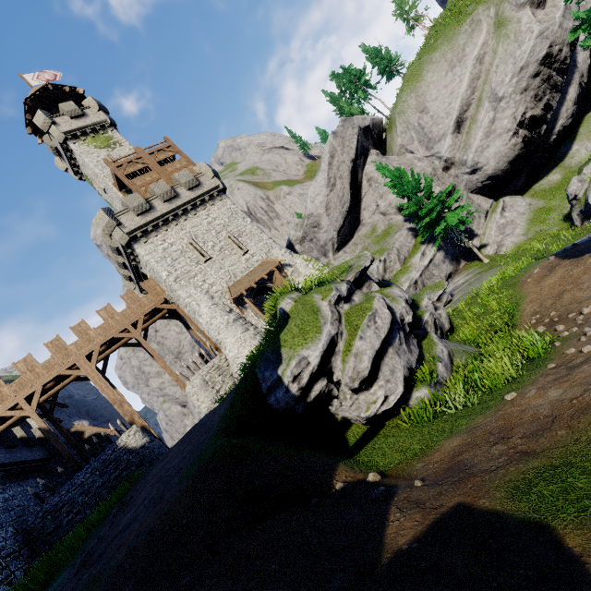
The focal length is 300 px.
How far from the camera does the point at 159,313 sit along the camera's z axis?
27766 mm

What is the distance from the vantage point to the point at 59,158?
3388 cm

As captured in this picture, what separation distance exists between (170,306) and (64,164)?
23.6 meters

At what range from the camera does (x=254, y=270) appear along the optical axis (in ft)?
84.8

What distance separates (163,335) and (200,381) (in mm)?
34875

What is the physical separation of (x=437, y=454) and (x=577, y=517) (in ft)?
12.7

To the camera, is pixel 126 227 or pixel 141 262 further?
pixel 141 262

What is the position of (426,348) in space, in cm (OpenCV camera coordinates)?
(536, 218, 1212)

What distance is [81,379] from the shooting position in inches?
942

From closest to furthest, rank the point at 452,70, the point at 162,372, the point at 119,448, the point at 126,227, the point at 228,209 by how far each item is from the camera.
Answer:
1. the point at 119,448
2. the point at 126,227
3. the point at 228,209
4. the point at 452,70
5. the point at 162,372

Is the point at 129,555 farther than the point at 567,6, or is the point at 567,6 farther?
the point at 567,6

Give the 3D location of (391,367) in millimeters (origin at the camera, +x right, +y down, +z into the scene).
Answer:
(3047, 2282, 9422)

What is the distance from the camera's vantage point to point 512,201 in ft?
102

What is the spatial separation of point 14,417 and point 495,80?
4977cm

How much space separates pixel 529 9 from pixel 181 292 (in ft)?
130

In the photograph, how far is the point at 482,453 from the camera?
18.7 feet

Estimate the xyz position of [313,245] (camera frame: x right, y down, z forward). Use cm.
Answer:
(218, -609, 3575)

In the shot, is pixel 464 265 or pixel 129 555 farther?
pixel 464 265

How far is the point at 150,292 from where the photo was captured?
1011 inches

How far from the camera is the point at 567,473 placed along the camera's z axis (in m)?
3.94

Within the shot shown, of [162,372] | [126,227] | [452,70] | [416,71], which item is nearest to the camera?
[126,227]

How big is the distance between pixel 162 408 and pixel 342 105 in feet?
247

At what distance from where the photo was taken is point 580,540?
2.90 meters
